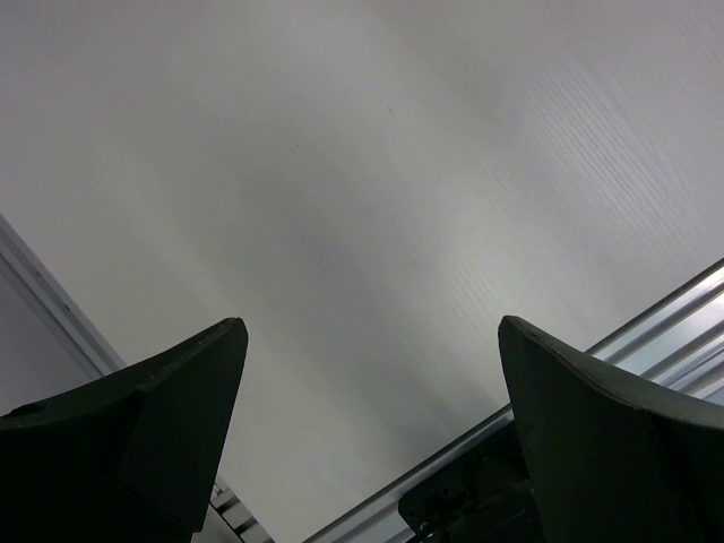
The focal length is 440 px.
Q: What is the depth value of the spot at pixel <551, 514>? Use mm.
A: It's roughly 106 millimeters from the lens.
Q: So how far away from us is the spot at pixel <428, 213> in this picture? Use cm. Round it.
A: 39 centimeters from the camera.
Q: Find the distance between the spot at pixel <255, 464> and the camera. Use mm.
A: 435 millimeters from the camera.
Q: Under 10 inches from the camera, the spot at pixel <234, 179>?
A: no
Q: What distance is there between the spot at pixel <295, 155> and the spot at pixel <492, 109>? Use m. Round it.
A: ~0.17 meters
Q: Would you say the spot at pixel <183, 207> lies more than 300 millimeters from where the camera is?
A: yes
